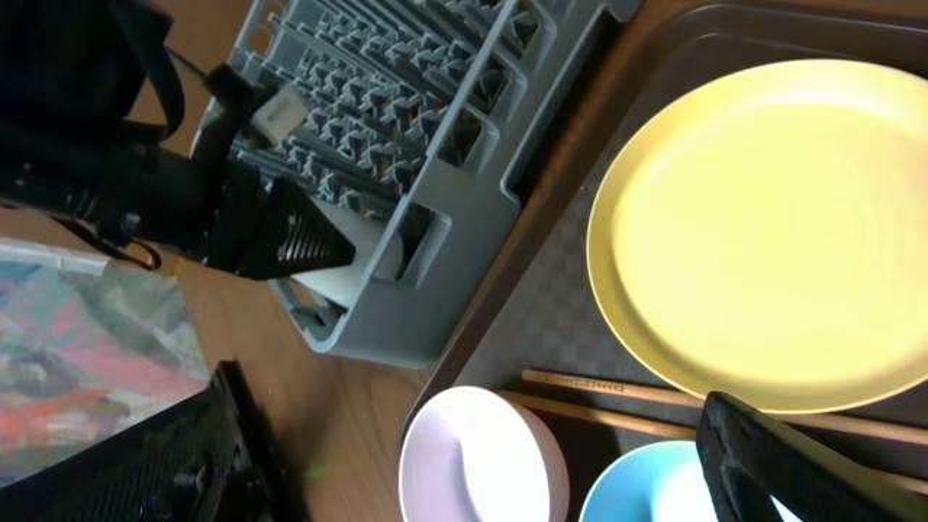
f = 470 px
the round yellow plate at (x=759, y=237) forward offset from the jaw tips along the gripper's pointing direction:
16.7 cm.
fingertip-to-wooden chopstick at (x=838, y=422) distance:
21.7 cm.
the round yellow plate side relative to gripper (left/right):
Right.
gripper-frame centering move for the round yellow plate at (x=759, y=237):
Right: 16.3 cm, down: 2.4 cm.
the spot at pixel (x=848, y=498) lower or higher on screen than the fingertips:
Lower.
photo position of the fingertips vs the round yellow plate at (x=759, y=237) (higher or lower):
Lower.
